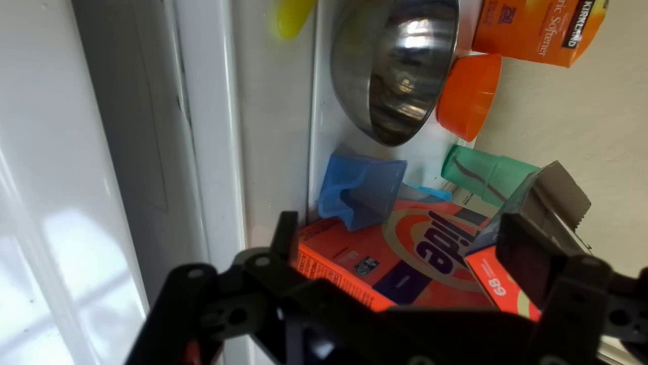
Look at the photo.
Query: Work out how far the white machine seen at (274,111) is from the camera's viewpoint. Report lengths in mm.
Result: 249 mm.
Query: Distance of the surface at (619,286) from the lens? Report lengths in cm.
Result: 11.2 cm.
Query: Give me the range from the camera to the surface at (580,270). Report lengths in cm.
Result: 11.1 cm.
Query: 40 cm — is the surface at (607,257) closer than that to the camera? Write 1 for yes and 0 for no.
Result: 0
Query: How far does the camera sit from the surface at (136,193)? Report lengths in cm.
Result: 23.6 cm.
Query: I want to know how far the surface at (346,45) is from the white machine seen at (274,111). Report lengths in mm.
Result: 63 mm.
